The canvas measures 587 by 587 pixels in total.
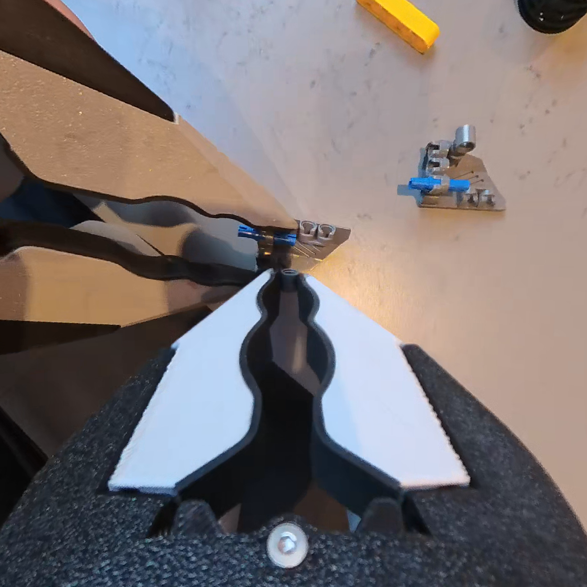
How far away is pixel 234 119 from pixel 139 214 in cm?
6.1

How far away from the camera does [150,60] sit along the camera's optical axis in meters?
0.168

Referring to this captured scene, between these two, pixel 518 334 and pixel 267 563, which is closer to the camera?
pixel 267 563

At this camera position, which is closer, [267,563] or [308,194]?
[267,563]

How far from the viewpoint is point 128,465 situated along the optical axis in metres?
0.064

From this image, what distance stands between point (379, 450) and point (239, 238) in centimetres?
12.1

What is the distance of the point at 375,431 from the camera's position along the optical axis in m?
0.072

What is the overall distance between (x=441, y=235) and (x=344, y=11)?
108 millimetres

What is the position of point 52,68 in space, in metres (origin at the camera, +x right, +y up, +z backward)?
(-0.055, 0.051, -0.086)

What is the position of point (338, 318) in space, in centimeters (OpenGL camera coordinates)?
(1.4, -0.8, -10.7)

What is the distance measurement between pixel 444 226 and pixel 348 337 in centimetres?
9.7

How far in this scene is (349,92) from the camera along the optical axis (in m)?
0.168

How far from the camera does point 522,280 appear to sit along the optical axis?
16.8 centimetres

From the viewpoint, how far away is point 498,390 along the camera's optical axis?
168mm

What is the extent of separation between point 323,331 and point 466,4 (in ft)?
0.546

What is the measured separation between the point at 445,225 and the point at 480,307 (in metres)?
0.041

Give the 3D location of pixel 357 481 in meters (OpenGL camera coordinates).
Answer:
(0.012, -0.035, -0.066)

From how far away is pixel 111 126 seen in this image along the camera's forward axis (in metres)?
0.097

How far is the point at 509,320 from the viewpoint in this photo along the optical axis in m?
0.168

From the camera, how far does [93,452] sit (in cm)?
6.7
